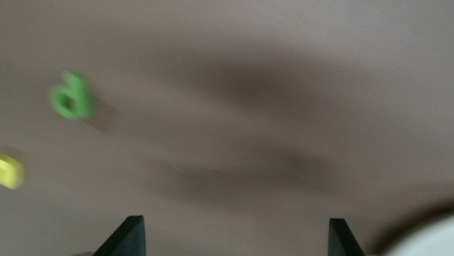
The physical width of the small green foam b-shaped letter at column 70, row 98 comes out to 3.2 cm.
